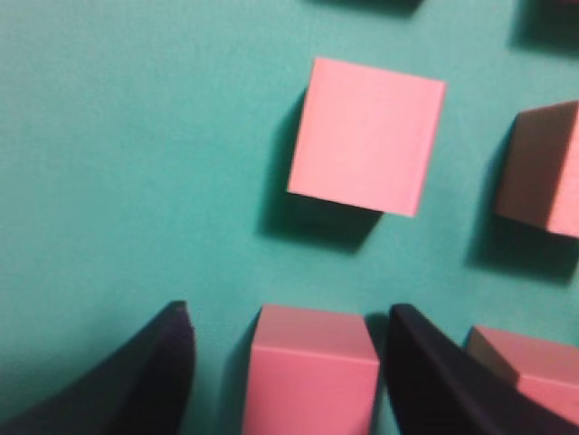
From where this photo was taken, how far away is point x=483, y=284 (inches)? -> 5.1
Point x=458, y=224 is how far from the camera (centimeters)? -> 12.8
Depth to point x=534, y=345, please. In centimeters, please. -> 12.3
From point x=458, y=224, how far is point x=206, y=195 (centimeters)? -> 7.3
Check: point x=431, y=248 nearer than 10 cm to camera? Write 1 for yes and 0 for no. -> 0
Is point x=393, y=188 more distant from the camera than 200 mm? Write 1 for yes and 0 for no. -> 0
